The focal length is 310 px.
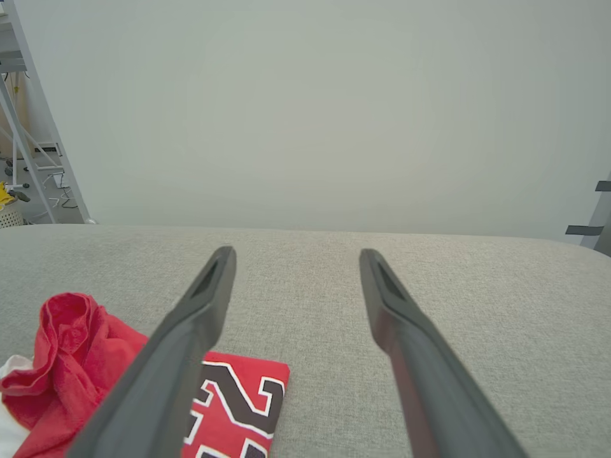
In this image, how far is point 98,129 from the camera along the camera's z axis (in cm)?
69.8

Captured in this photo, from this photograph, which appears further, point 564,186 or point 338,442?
point 564,186

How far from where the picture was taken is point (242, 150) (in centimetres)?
66.1

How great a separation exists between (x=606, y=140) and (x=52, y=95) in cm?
113.2

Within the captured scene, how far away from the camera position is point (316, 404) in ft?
0.74

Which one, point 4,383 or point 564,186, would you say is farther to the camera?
point 564,186

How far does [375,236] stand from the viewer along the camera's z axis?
0.47 metres

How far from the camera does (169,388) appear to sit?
61 mm

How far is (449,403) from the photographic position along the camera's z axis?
0.06 m

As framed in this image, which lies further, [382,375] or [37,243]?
[37,243]

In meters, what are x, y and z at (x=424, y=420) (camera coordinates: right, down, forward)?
(0.023, 0.038, 0.062)

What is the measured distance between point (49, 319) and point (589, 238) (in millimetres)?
866

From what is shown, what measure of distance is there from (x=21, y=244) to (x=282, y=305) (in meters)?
0.46

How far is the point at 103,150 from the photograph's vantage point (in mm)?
722

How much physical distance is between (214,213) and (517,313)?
2.032 ft

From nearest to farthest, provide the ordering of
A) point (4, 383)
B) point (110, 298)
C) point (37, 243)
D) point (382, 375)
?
point (4, 383) < point (382, 375) < point (110, 298) < point (37, 243)

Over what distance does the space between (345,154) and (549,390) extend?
0.49 m

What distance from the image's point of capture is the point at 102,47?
1.999 feet

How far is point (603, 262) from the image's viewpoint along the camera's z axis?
0.41 m

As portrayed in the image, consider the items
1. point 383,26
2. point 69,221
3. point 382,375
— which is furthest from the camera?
point 69,221

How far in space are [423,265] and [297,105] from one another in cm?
38.8

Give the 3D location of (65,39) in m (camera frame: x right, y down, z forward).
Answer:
(-0.510, -0.405, 0.613)

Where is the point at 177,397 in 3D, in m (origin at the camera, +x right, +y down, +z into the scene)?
(-0.026, 0.034, 0.062)
